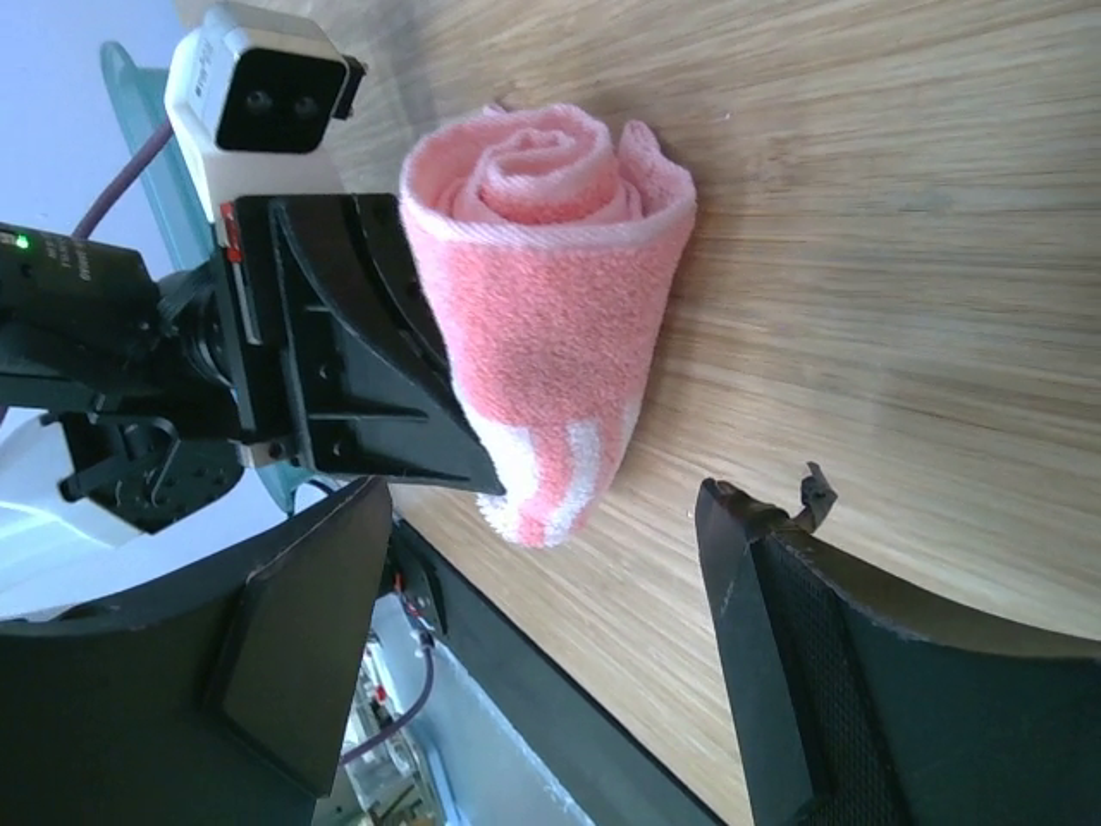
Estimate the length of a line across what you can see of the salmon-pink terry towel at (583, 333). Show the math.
True size ≈ 10.0 cm
Edge pixels: (523, 111), (619, 463)
Apparent size = √((619 − 523)² + (463 − 111)²) = 365 px
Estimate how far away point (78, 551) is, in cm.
33.2
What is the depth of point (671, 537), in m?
0.23
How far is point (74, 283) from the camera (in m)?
0.25
